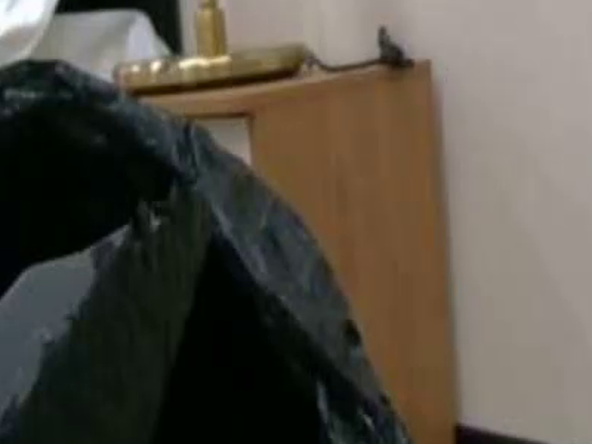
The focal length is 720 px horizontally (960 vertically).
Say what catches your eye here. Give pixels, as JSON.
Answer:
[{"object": "bagged bin", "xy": [253, 435]}]

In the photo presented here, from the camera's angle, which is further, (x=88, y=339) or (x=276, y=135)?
(x=276, y=135)

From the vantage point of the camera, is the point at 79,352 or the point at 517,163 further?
the point at 517,163

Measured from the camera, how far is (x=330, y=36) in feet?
3.524

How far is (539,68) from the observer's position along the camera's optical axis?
0.848 metres

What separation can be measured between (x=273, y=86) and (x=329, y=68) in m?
0.169

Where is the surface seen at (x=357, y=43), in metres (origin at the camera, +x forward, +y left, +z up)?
(1.043, -0.093, 0.194)

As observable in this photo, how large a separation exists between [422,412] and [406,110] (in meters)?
0.294

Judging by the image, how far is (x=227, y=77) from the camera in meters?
0.842

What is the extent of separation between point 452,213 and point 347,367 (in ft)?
2.447

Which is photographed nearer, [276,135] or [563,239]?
[276,135]

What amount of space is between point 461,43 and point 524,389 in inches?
14.09

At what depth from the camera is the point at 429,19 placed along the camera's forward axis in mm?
950

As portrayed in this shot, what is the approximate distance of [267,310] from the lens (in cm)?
26.1

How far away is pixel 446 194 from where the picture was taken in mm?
965

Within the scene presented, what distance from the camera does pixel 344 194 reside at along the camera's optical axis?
80.9 centimetres

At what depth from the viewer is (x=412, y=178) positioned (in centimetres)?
90.4

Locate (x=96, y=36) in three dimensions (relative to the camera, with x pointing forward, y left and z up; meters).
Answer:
(1.184, 0.293, 0.214)
